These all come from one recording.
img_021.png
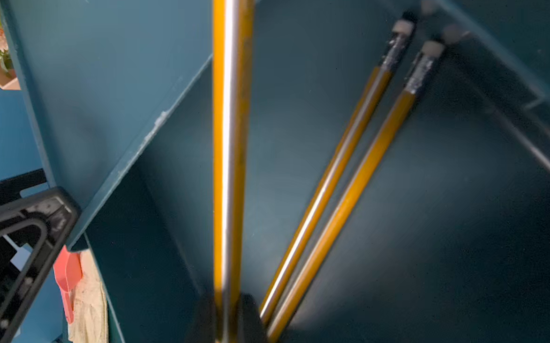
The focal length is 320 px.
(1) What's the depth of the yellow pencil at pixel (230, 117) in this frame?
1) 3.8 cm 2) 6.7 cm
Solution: 2
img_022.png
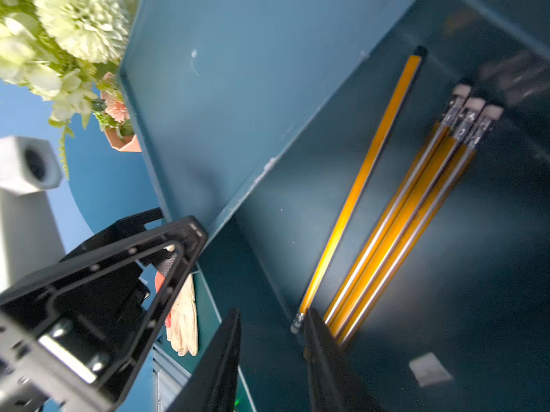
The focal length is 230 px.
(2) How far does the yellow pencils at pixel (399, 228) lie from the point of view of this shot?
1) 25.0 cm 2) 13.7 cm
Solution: 2
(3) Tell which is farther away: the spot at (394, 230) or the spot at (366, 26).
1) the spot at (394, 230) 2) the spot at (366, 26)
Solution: 1
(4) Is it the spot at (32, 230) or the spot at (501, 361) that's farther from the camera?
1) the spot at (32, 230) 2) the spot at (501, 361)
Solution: 1
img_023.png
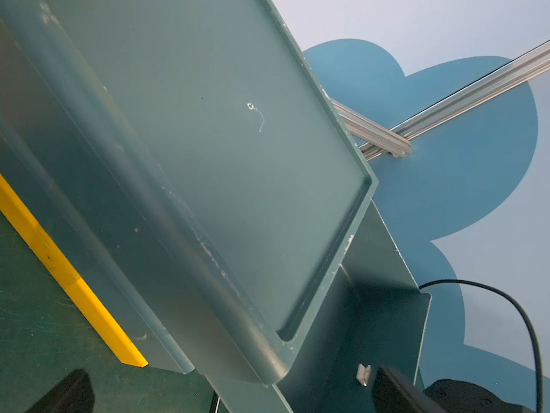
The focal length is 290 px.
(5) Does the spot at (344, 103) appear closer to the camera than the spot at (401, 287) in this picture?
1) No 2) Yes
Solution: 1
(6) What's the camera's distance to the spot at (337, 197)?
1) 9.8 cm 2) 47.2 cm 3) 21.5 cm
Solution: 3
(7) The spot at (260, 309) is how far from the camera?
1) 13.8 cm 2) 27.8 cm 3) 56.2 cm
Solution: 1
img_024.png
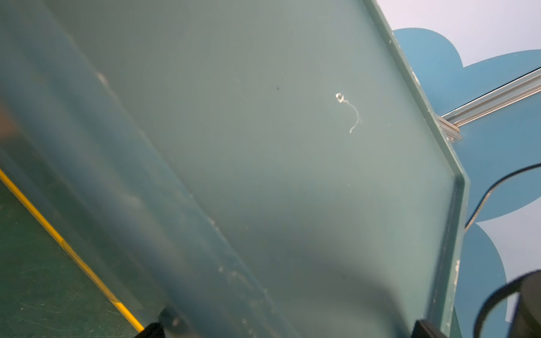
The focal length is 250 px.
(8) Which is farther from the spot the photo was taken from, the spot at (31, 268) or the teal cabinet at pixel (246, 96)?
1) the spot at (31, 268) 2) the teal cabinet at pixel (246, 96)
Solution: 1
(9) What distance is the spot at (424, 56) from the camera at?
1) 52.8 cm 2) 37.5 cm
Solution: 1
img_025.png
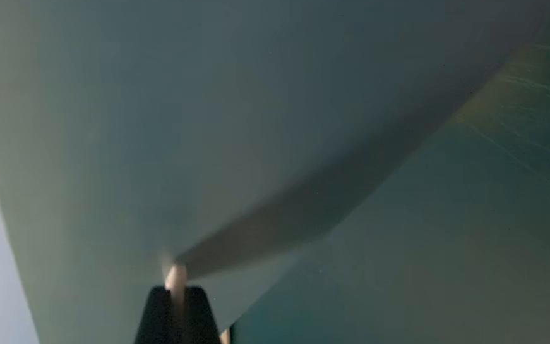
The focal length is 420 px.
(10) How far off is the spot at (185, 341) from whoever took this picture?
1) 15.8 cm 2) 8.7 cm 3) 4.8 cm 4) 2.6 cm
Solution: 2
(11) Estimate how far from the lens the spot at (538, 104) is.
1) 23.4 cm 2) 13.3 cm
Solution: 1
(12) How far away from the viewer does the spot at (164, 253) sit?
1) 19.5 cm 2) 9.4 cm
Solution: 2
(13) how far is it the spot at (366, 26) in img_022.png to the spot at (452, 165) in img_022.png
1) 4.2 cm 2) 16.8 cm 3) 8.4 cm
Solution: 3
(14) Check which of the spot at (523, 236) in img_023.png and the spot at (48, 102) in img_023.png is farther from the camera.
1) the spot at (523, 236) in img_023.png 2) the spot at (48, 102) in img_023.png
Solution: 1
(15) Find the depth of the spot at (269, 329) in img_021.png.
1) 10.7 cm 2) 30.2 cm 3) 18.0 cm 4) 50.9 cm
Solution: 3
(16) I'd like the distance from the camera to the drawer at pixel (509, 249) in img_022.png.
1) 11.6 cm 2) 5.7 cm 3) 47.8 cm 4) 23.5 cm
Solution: 1
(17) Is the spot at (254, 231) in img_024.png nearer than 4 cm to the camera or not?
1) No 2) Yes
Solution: 1
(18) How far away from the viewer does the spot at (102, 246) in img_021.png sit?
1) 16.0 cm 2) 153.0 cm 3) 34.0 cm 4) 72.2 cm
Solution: 1
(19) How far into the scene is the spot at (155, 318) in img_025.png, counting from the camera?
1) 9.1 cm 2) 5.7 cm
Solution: 1
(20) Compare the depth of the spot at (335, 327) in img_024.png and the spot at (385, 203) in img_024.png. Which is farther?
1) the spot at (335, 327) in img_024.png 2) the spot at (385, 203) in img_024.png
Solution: 2
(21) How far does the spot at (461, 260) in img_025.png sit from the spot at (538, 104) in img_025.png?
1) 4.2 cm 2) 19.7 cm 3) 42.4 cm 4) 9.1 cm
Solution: 4
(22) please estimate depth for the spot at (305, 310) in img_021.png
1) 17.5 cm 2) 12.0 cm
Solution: 1
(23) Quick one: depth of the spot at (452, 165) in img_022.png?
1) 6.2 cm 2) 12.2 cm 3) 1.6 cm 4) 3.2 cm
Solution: 2
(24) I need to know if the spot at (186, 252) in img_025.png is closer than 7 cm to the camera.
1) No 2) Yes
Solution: 1
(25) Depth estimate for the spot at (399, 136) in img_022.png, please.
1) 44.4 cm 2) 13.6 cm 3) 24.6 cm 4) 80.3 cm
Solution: 2
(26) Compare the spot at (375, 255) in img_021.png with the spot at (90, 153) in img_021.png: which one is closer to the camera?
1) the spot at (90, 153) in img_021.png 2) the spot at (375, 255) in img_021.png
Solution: 1
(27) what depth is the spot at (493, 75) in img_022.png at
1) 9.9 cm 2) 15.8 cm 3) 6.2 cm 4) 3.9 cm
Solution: 1
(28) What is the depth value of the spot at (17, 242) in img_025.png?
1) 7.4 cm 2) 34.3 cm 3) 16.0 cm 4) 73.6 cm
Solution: 1
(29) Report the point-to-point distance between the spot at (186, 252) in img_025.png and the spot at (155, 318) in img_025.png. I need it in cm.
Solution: 1.4 cm
